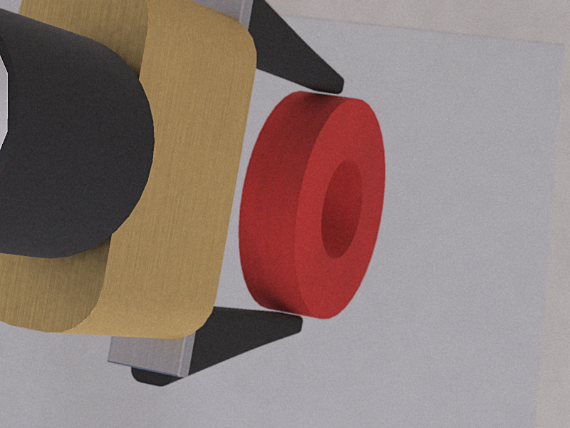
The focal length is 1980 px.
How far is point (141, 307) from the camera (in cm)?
49.5
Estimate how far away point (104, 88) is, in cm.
45.0
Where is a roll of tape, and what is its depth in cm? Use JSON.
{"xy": [294, 200], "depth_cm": 59.5}
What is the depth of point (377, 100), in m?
0.98
